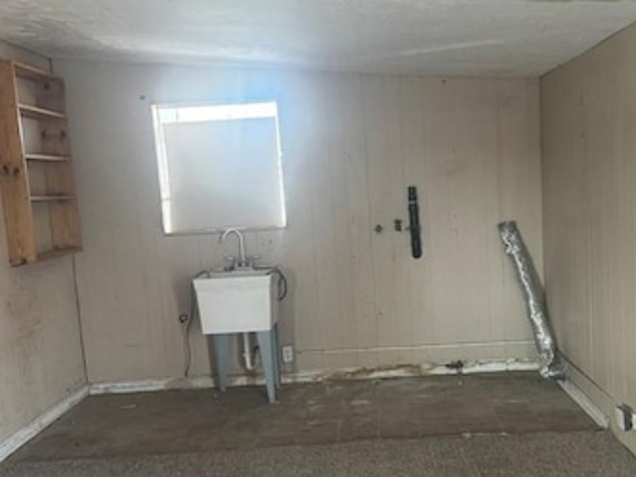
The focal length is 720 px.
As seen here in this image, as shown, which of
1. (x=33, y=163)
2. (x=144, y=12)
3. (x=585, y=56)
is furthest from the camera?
(x=33, y=163)

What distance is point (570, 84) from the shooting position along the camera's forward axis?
413cm

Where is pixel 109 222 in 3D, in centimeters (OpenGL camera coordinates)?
(-140, 10, -493)

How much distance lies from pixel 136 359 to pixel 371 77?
2504mm

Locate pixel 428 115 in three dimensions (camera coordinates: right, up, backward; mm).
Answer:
(756, 824, -4900)

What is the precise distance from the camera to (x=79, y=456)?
3655 mm

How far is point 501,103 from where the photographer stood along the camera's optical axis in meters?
4.91

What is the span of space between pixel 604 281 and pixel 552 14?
138 centimetres

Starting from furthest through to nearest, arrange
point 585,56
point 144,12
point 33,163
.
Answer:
point 33,163
point 585,56
point 144,12

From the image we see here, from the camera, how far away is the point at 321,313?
497cm

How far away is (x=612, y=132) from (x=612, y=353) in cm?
110

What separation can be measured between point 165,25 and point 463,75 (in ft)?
6.93

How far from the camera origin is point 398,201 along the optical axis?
493 cm

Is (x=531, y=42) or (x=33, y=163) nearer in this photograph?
(x=531, y=42)

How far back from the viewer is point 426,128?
193 inches

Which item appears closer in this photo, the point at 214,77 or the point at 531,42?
the point at 531,42

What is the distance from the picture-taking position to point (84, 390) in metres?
4.89

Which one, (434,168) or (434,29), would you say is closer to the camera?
(434,29)

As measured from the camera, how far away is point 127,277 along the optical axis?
494 cm

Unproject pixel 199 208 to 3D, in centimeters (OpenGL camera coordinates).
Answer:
(-80, 19, -495)

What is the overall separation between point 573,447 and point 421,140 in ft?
7.72

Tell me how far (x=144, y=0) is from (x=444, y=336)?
3016 millimetres

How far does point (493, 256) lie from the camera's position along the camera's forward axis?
4.95 metres
